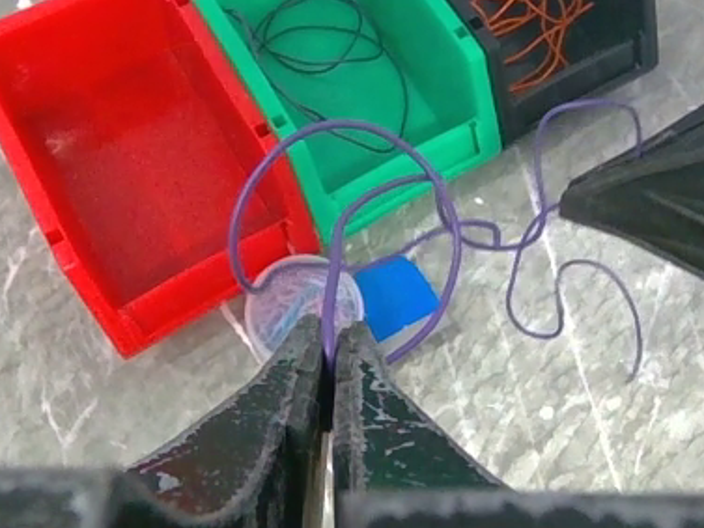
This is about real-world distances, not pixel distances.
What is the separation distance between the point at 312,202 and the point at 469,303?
0.114m

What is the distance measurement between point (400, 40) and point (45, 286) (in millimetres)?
255

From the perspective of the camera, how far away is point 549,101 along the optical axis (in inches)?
18.45

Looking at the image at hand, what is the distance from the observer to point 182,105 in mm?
493

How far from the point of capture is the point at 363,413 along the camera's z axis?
0.096 m

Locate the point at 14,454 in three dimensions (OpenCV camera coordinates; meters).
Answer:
(-0.178, 0.100, 0.430)

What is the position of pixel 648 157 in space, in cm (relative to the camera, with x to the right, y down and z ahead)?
(10.8, -3.9, 28.8)

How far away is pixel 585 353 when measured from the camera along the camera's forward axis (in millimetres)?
467

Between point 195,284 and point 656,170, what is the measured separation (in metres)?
0.237

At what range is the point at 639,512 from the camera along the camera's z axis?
34 mm

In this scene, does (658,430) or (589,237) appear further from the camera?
(589,237)

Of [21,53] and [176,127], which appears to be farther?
[176,127]

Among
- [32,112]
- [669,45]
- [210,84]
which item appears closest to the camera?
[210,84]

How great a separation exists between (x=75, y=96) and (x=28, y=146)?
0.266 feet

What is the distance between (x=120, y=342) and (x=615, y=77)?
32.6 centimetres

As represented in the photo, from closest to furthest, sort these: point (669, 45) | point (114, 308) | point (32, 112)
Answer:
point (114, 308) → point (32, 112) → point (669, 45)

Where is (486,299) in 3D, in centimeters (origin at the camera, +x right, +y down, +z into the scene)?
(7.9, 2.0, 47.2)

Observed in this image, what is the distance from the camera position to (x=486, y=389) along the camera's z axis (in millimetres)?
456

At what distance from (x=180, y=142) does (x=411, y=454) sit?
0.427 meters

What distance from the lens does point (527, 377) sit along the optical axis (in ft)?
1.509

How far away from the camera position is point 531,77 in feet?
1.672

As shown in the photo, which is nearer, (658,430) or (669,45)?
(658,430)

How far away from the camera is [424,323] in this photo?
1.451 ft
